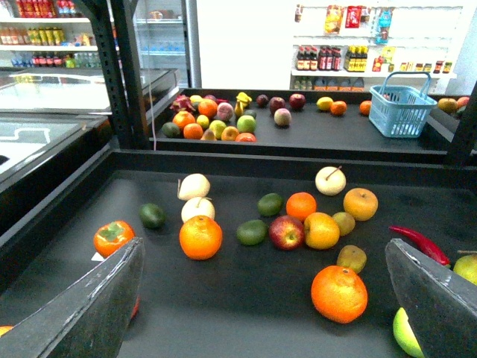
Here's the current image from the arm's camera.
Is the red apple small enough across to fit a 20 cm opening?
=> Yes
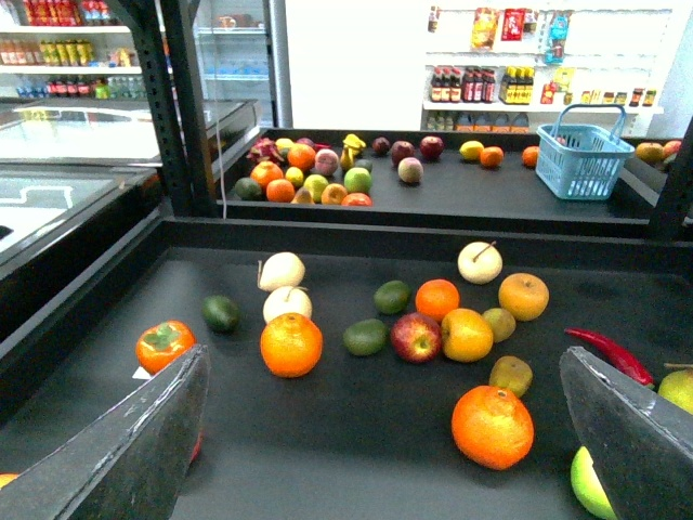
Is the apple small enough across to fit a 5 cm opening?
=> No
